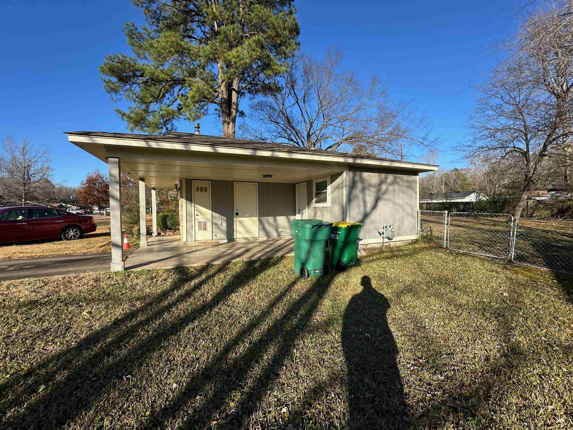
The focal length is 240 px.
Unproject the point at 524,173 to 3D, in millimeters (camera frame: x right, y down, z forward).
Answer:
(14076, -2425, 14373)

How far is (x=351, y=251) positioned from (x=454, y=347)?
107 inches

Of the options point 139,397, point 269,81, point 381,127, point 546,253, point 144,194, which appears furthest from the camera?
point 381,127

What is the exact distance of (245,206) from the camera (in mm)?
8670

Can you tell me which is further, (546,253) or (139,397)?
(546,253)

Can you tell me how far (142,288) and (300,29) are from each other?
562 inches

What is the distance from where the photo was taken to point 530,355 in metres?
2.38

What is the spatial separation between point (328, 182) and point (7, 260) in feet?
27.1

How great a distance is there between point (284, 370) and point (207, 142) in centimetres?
471

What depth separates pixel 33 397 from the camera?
6.00 feet

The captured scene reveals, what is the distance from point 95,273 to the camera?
4.55 metres

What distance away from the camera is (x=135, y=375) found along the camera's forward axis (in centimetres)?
208

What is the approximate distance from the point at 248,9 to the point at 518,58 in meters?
11.2

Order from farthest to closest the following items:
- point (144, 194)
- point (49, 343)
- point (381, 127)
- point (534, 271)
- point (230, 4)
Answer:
point (381, 127) > point (230, 4) > point (144, 194) > point (534, 271) > point (49, 343)

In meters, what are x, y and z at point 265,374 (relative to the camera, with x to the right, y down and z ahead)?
(-0.19, 1.40, 2.10)

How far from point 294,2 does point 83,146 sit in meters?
13.1

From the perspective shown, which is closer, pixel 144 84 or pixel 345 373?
pixel 345 373

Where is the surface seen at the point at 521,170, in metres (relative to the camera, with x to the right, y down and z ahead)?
(14.51, -2.73, 15.04)

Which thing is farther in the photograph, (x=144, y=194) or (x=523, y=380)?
(x=144, y=194)

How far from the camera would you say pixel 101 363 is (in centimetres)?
222

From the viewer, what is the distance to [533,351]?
2.45 m

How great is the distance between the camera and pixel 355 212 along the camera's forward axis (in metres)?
6.70

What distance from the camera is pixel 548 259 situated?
5.89m
